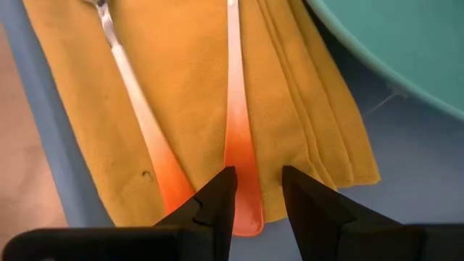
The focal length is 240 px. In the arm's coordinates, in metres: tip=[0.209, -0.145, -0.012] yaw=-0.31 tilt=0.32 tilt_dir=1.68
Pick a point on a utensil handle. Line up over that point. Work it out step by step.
Utensil handle: pixel (237, 130)
Spot straight below the gripper: (255, 171)
Offset right in the image ≈ -0.010 m
Offset up in the image ≈ 0.020 m
Image right, in the arm's axes = (cos(yaw), sin(yaw)) = (cos(-0.31), sin(-0.31)) = (0.952, -0.305)
Image up, in the arm's axes = (-sin(yaw), cos(yaw)) = (0.305, 0.952)
Move = offset right × image right + offset up × image up = -0.010 × (0.952, -0.305) + 0.020 × (0.305, 0.952) = (-0.003, 0.022) m
Target = tip + move = (0.209, -0.145) + (-0.003, 0.022) = (0.206, -0.123) m
Distance to move = √((-0.003)² + 0.022²) = 0.022 m
Lined up to begin with (within 0.02 m)? 0.022 ≥ 0.02, so no
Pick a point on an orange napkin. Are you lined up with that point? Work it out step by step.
Orange napkin: pixel (181, 86)
Spot straight below the gripper: (255, 171)
Offset right in the image ≈ -0.039 m
Offset up in the image ≈ 0.042 m
Image right, in the arm's axes = (cos(yaw), sin(yaw)) = (cos(-0.31), sin(-0.31)) = (0.952, -0.305)
Image up, in the arm's axes = (-sin(yaw), cos(yaw)) = (0.305, 0.952)
Move = offset right × image right + offset up × image up = -0.039 × (0.952, -0.305) + 0.042 × (0.305, 0.952) = (-0.024, 0.052) m
Target = tip + move = (0.209, -0.145) + (-0.024, 0.052) = (0.185, -0.093) m
Distance to move = √((-0.024)² + 0.052²) = 0.057 m
Lined up (within 0.02 m)? 0.057 ≥ 0.02, so no
